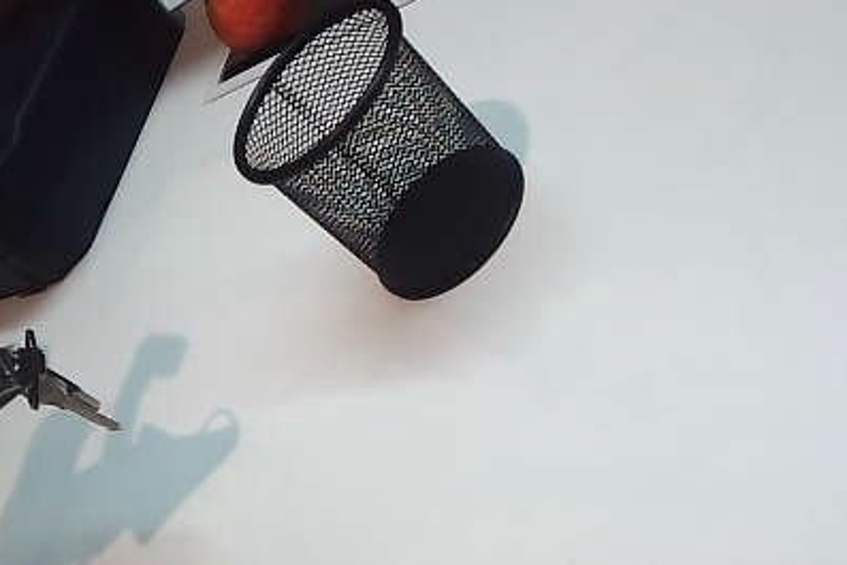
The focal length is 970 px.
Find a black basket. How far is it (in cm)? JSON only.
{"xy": [353, 124], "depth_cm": 37.3}
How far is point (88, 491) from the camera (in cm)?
58.1
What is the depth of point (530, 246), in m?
0.416
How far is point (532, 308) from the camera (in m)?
0.398
